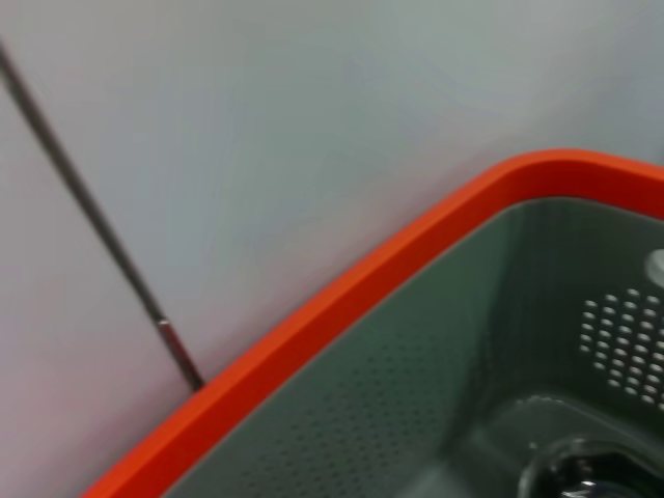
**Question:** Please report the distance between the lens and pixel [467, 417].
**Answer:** roughly 41.0 cm

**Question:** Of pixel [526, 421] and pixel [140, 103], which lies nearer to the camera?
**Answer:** pixel [140, 103]

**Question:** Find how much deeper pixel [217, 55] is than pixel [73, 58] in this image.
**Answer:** roughly 2.9 cm

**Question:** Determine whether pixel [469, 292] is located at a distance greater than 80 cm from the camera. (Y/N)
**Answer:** N

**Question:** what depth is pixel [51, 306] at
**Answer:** roughly 22.1 cm

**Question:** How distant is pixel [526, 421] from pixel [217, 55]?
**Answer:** roughly 31.8 cm

